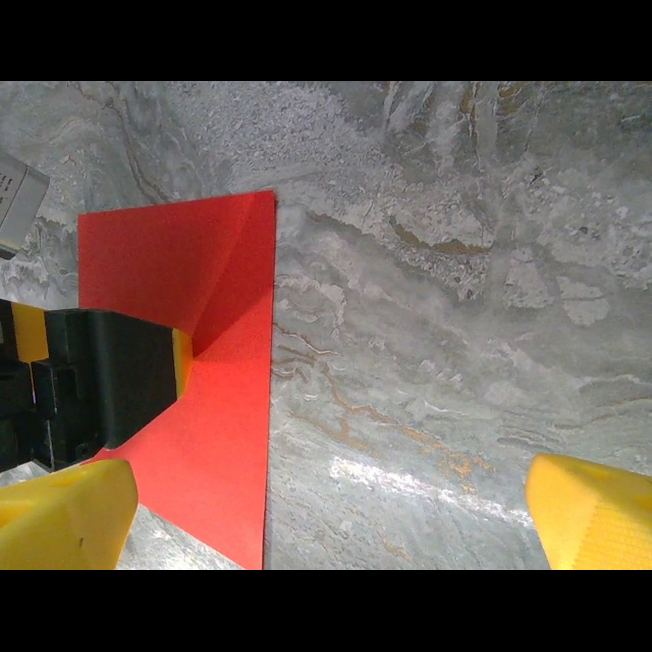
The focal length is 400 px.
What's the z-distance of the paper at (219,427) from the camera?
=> approximately 22.0 centimeters
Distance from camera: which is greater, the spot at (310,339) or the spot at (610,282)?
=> the spot at (310,339)
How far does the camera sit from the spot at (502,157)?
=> approximately 13.2 centimeters
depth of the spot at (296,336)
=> approximately 18.6 centimeters
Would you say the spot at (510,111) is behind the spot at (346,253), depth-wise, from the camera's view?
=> no
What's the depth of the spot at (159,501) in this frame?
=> approximately 25.7 centimeters
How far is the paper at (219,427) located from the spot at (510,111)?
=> approximately 19.7 centimeters
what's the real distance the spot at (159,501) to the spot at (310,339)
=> approximately 16.7 centimeters
